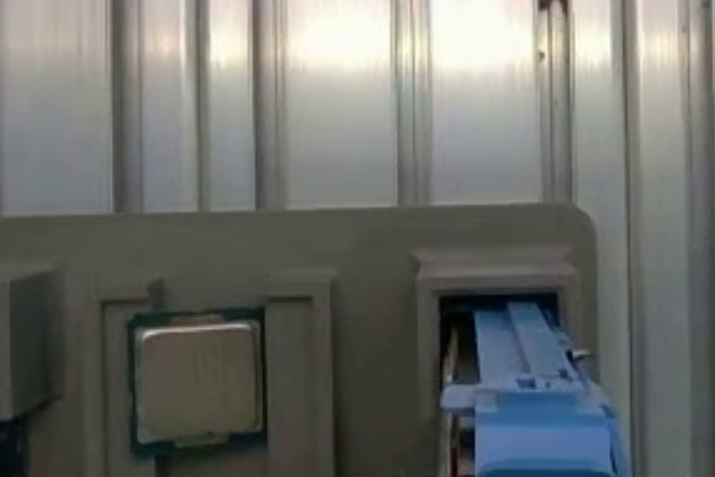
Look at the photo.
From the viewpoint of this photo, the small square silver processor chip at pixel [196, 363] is 25.7 centimetres away.
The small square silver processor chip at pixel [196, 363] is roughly 3.2 centimetres across.
